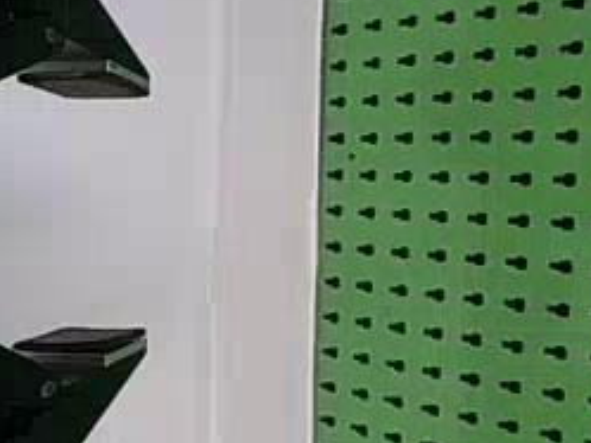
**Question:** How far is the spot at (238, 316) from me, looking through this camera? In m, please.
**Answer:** about 0.603 m

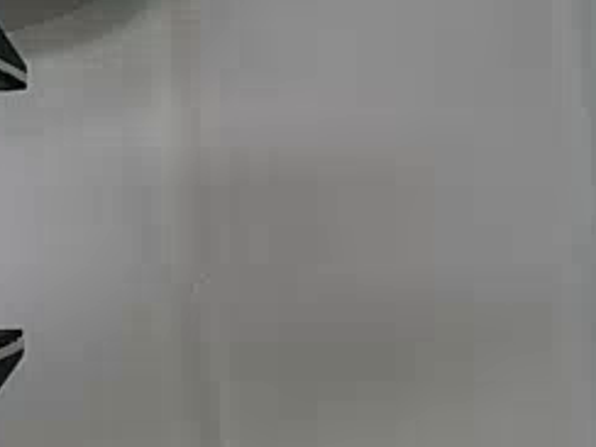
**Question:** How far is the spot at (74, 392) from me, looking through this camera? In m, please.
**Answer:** about 0.289 m

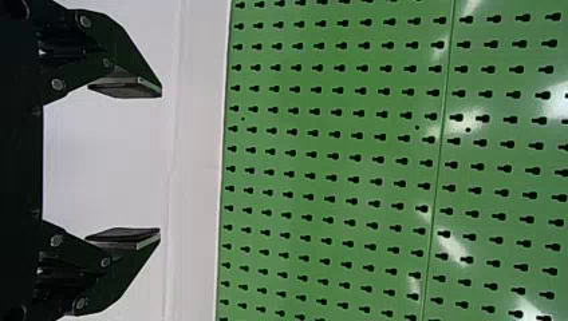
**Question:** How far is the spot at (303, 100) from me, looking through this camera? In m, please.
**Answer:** about 0.677 m

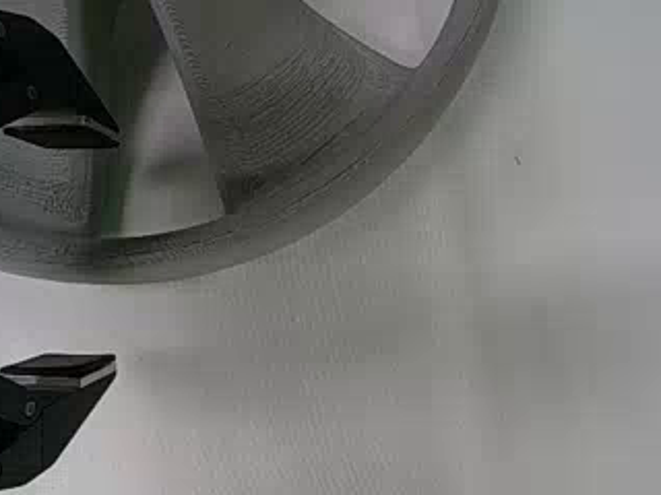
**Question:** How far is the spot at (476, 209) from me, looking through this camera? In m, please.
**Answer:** about 0.193 m

